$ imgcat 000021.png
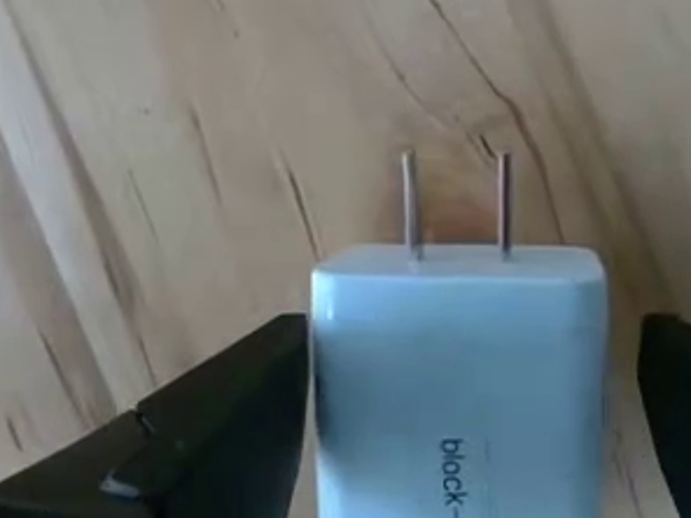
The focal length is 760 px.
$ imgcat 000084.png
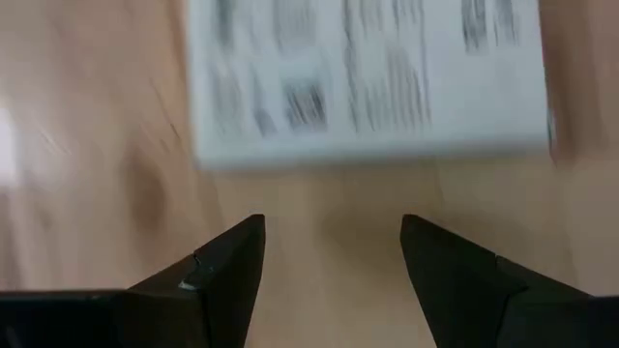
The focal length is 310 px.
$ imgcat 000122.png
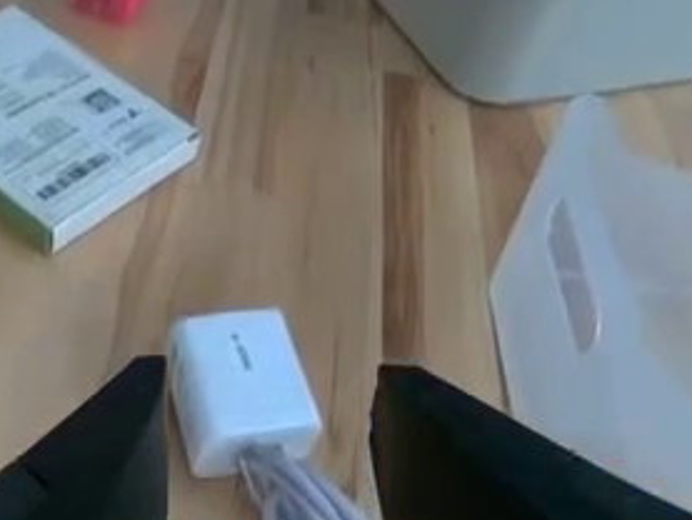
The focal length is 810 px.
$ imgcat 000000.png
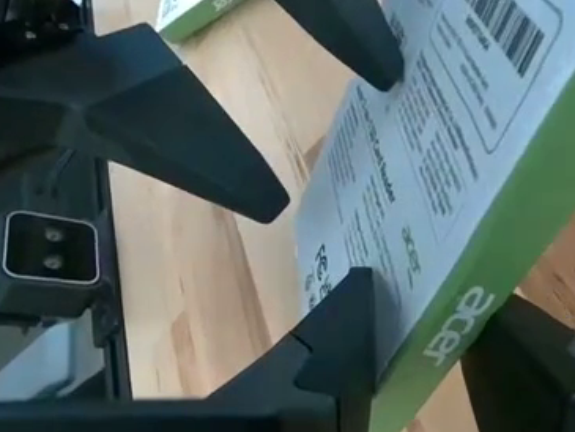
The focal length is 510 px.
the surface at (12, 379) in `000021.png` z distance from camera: 14.3 centimeters.
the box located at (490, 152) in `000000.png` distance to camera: 7.0 centimeters.
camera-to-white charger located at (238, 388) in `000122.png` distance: 24.6 centimeters.
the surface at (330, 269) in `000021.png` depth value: 10.0 centimeters.
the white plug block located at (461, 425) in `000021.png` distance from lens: 9.5 centimeters.
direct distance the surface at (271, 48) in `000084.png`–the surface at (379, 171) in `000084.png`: 6.4 centimeters.
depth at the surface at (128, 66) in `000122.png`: 37.9 centimeters.
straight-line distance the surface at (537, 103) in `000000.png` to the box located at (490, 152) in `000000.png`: 1.1 centimeters.
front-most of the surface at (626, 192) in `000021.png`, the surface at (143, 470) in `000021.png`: The surface at (143, 470) in `000021.png`.
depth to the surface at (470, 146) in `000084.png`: 11.3 centimeters.
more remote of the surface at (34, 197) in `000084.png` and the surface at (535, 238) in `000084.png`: The surface at (34, 197) in `000084.png`.
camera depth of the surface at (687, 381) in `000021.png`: 8.8 centimeters.
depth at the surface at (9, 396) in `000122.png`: 24.8 centimeters.
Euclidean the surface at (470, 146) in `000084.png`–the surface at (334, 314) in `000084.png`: 8.1 centimeters.
